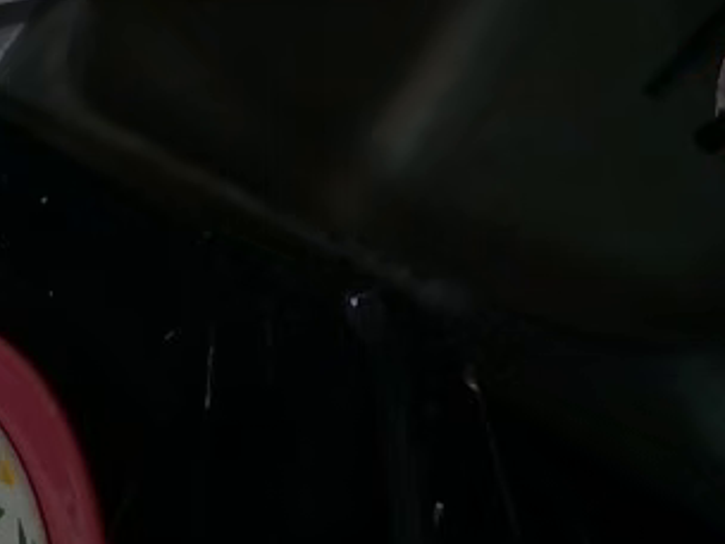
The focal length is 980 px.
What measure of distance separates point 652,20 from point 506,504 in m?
0.383

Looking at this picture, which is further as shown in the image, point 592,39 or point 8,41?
point 592,39

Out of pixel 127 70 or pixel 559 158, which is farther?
pixel 559 158

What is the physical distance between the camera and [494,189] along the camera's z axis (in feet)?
1.402

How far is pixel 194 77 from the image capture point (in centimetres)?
36.8

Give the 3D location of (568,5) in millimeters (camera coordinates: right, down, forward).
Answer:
(94, -123, 442)

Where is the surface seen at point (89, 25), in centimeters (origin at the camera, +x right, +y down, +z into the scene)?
(-10.1, -9.2, 33.9)

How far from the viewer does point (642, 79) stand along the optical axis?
1.361 ft

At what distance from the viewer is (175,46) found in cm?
36.3

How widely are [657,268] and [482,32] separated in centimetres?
14.3

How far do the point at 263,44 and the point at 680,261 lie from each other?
0.184 m

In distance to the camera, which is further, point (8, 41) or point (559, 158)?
point (559, 158)

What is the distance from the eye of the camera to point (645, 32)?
0.423 meters

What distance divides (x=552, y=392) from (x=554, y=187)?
287 mm

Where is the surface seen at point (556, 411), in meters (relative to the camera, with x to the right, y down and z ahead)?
(0.023, 0.017, 0.123)

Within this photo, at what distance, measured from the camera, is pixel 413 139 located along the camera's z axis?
0.446 m

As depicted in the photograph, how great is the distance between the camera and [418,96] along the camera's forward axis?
17.61 inches

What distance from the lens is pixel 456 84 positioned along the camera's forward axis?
1.465 feet

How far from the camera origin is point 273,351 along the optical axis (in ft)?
0.328

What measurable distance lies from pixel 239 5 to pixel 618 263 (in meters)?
0.182

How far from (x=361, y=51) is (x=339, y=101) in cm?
2.5
